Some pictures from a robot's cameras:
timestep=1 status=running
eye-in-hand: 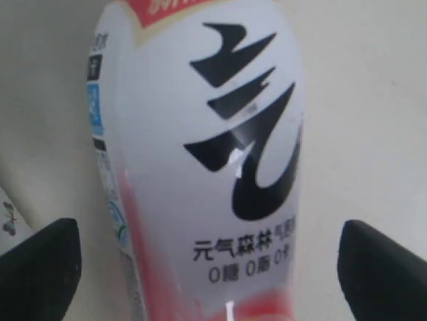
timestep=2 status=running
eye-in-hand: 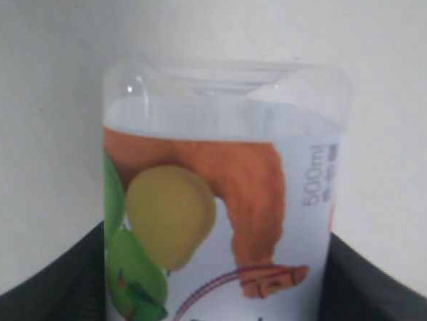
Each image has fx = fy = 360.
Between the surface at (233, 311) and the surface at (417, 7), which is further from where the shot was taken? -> the surface at (417, 7)
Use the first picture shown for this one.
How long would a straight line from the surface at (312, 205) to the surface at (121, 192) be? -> approx. 9.4cm
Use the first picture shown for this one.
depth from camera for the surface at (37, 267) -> approx. 9.2cm
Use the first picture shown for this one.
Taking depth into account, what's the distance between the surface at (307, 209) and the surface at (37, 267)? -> approx. 10.9cm
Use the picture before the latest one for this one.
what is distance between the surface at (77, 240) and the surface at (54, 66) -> approx. 7.8cm
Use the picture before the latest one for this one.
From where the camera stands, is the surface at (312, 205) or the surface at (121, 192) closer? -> the surface at (121, 192)
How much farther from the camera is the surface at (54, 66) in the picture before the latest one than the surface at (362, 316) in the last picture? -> 7.5cm
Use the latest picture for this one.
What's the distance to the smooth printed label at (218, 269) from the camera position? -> approx. 8.0cm
